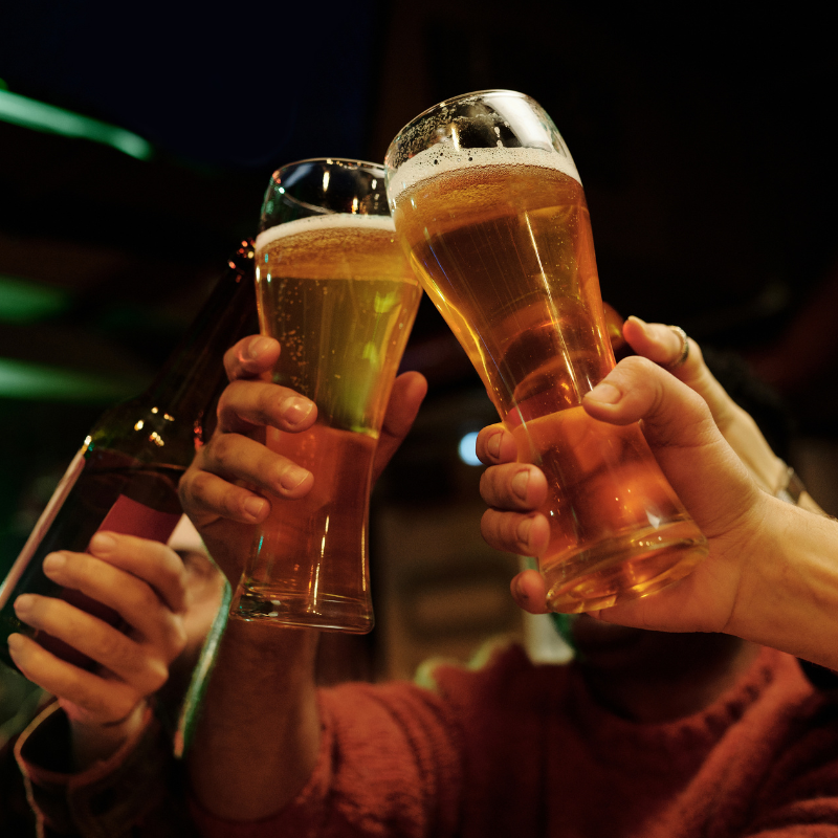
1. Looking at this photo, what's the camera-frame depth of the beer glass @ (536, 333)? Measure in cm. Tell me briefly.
36.9 centimeters or so.
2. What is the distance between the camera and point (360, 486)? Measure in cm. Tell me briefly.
Around 40.8 centimeters.
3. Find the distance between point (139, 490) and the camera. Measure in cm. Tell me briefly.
Depth: 46.1 centimeters.
